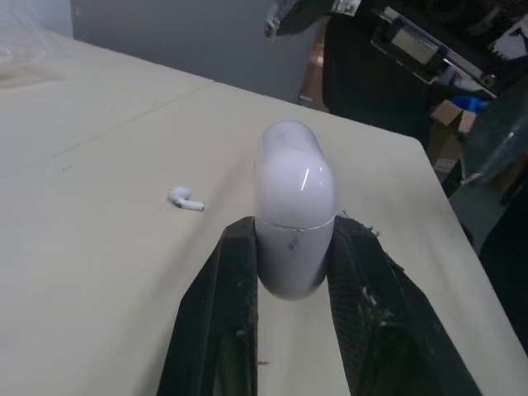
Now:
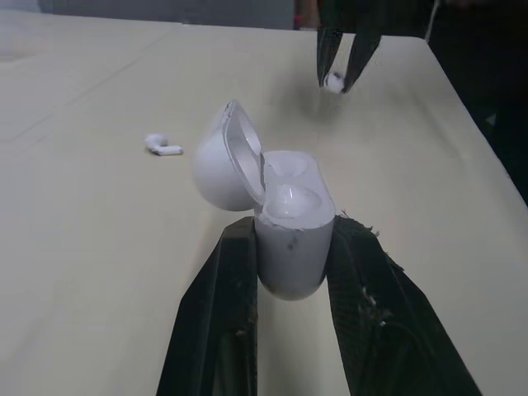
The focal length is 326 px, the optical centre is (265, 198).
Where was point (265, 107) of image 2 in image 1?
hidden
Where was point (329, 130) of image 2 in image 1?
hidden
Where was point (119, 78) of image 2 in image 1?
[146, 125]
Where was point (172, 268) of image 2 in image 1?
hidden
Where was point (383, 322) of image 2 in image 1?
on the gripper
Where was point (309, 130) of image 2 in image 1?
hidden
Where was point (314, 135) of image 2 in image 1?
hidden
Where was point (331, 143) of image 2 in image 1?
hidden
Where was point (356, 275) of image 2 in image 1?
on the gripper
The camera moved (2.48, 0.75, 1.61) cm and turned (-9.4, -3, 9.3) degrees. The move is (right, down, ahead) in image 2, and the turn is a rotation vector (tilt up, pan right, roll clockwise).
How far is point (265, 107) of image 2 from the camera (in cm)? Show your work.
Same point in image 1: hidden, so can't triangulate
Depth ≈ 31.3 cm
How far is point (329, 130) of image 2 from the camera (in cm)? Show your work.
Same point in image 1: hidden, so can't triangulate
Depth ≈ 28.8 cm
